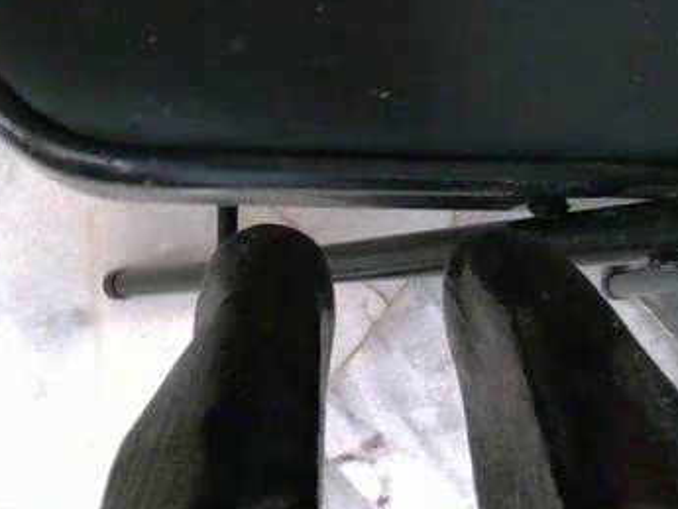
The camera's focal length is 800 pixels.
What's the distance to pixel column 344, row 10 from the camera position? 27.3 cm
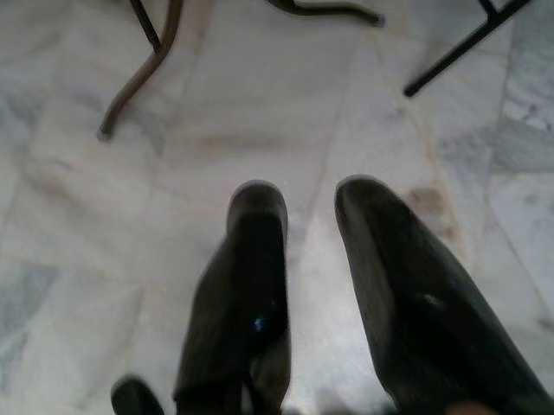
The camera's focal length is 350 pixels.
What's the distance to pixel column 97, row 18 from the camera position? 84.1 cm
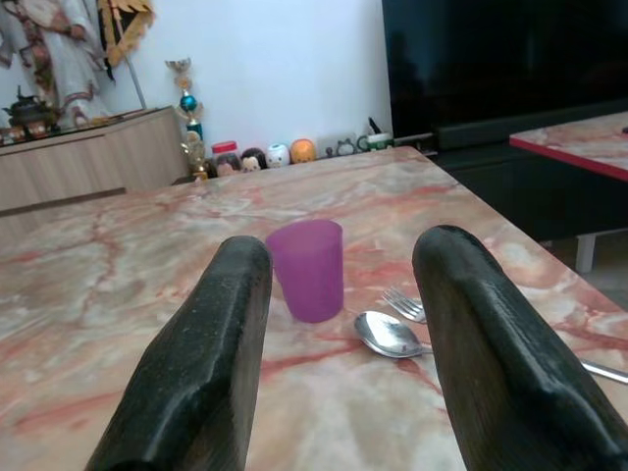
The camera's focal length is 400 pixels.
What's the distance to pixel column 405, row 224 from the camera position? 56.4 cm
